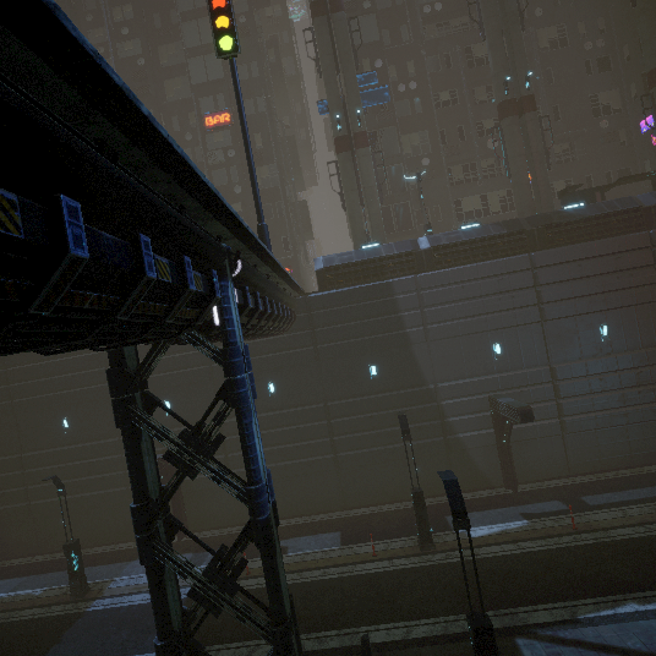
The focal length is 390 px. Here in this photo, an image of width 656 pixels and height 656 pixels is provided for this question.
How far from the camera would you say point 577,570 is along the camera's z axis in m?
13.8

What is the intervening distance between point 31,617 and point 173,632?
13108 mm

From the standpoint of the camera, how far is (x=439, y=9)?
32.6 metres

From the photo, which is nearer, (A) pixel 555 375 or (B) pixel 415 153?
(A) pixel 555 375

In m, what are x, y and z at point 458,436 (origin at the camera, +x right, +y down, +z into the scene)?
(6.92, 5.79, 21.07)

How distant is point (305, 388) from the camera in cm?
2154

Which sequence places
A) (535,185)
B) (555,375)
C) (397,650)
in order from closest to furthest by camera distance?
(397,650), (555,375), (535,185)

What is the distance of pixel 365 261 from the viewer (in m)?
22.0

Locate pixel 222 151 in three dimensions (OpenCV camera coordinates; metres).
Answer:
(-8.53, -14.16, 31.36)

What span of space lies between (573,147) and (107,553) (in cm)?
4276

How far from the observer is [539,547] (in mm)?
15418

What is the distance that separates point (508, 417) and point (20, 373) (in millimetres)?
26510

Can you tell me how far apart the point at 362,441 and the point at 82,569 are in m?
14.4

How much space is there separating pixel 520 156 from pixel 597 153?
11.6 metres

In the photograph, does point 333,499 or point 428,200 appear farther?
point 428,200

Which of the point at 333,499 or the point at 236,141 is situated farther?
the point at 236,141

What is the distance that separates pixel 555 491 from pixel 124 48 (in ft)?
144

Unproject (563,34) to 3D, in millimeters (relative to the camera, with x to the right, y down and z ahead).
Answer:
(18694, -23303, 32462)

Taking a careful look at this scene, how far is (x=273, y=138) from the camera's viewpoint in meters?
33.1

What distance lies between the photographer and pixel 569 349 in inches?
832

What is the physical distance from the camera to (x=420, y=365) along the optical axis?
2136 centimetres

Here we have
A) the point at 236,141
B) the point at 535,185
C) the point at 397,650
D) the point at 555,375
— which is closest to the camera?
the point at 397,650

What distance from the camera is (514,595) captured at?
13.1 metres
